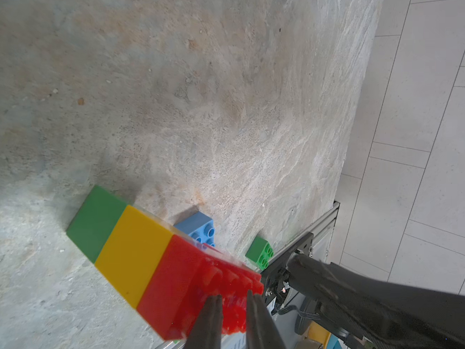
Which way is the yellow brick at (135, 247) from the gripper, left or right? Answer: left
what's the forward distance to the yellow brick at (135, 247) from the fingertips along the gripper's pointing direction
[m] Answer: 0.021 m
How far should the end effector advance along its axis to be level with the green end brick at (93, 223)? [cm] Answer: 4.0 cm
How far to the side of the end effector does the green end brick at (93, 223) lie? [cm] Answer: left 7.7 cm
